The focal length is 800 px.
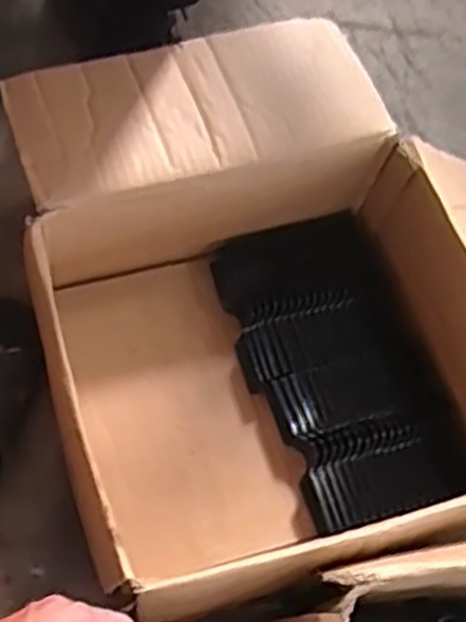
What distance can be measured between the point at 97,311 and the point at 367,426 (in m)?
0.247

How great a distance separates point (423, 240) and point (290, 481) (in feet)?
0.752

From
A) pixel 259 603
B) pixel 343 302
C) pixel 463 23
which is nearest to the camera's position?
pixel 259 603

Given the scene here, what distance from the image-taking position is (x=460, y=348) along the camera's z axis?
674mm

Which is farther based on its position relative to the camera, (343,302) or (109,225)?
(343,302)

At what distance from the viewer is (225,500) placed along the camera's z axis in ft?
2.133

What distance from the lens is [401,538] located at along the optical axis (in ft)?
1.828

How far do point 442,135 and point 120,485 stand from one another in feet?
1.602

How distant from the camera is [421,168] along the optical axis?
0.669 metres

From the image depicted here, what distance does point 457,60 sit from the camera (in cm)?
90.5

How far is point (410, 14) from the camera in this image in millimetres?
929

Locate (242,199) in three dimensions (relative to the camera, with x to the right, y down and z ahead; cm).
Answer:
(0.6, -9.1, 66.9)

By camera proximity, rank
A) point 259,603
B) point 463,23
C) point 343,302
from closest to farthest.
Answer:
point 259,603 → point 343,302 → point 463,23

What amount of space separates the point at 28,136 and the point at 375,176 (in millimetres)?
303

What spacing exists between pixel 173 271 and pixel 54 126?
17.4 cm

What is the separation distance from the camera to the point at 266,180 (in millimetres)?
659

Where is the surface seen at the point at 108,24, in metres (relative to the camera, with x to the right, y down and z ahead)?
(-0.120, -0.270, 0.763)

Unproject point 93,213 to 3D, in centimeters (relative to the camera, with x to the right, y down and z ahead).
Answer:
(-10.9, -7.5, 61.3)

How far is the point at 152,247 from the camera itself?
69.2 cm

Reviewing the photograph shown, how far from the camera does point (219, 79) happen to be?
26.33 inches

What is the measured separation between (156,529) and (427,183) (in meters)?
0.351
